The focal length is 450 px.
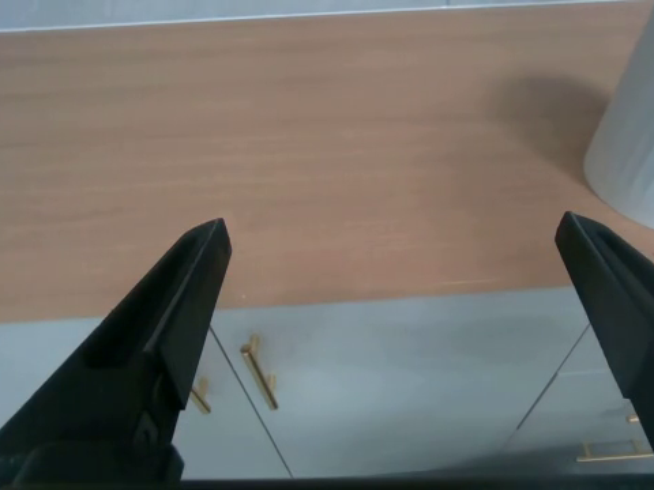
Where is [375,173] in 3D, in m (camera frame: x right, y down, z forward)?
(0.050, -0.073, 0.453)

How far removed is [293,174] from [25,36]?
1.707ft

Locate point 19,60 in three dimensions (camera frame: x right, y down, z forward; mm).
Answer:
(-408, -246, 626)

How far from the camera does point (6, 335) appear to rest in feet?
1.20

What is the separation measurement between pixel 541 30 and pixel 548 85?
0.506 ft

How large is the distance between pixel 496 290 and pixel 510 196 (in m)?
0.12

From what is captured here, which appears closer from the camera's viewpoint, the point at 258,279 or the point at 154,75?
the point at 258,279

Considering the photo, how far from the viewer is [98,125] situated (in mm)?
525

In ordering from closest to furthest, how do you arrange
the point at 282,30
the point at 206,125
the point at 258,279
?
1. the point at 258,279
2. the point at 206,125
3. the point at 282,30

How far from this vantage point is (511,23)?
0.66 meters

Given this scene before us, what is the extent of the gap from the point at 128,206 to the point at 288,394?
0.25 metres

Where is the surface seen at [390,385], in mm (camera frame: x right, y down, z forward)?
(70, 155, 483)

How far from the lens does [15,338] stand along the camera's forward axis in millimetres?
371

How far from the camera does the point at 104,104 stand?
0.55 m

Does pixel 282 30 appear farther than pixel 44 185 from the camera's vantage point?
Yes

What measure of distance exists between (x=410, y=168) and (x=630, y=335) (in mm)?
381

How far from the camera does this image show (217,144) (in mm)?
494

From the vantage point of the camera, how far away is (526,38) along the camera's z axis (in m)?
0.63

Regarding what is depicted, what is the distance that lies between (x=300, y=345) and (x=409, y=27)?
50.9 centimetres

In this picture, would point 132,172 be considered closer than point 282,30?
Yes

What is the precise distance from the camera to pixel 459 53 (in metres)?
0.61

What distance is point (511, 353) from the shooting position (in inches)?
16.86

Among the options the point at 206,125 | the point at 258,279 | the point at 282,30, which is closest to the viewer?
the point at 258,279
